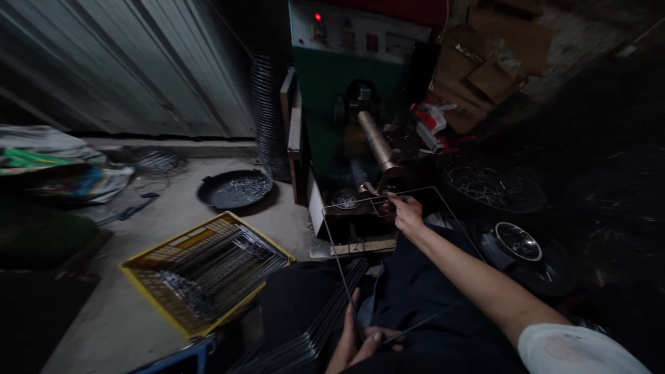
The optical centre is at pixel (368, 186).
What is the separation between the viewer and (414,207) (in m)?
0.368

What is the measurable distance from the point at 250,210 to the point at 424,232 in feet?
4.448

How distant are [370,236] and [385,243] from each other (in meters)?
0.190

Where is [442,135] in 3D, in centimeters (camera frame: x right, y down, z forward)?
(41.4, -37.7, 91.3)

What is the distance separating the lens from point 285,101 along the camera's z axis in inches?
18.40

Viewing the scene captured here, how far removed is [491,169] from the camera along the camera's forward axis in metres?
0.723

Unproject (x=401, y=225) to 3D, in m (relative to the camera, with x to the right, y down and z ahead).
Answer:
(0.072, 0.111, 0.356)

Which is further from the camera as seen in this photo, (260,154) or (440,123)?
(260,154)

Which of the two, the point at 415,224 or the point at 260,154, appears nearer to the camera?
the point at 415,224

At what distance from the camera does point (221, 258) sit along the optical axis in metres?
0.800

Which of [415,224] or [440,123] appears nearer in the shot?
[415,224]

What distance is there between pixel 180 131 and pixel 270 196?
771mm

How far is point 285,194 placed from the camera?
1.139 m

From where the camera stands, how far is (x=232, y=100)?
3.085 feet

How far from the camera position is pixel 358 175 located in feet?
1.890

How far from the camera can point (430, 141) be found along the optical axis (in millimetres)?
472

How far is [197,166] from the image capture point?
119.3 cm

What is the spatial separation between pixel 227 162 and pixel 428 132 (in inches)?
58.26

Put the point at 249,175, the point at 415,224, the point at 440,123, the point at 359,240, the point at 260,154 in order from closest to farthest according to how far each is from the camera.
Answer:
the point at 415,224 → the point at 440,123 → the point at 359,240 → the point at 260,154 → the point at 249,175

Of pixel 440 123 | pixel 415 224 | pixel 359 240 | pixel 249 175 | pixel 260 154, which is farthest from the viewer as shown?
pixel 249 175

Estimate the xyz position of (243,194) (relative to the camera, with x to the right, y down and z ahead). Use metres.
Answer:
(-0.850, 0.068, 1.101)

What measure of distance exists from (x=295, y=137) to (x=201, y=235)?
0.887m

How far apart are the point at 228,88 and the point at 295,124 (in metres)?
0.880
